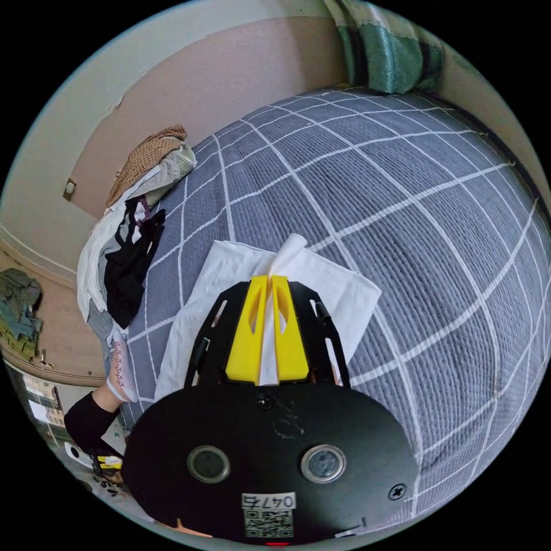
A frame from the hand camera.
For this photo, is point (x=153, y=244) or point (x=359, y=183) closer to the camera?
Between point (x=153, y=244) and point (x=359, y=183), the one closer to the camera is point (x=359, y=183).

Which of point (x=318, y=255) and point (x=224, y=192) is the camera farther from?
Of point (x=318, y=255) and point (x=224, y=192), the one farther from the camera is point (x=224, y=192).

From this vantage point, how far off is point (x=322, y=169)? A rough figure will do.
From the viewpoint of this photo, point (x=322, y=169) is 30 centimeters away.

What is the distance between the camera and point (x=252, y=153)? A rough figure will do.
The camera sees point (x=252, y=153) at a depth of 42 centimeters.

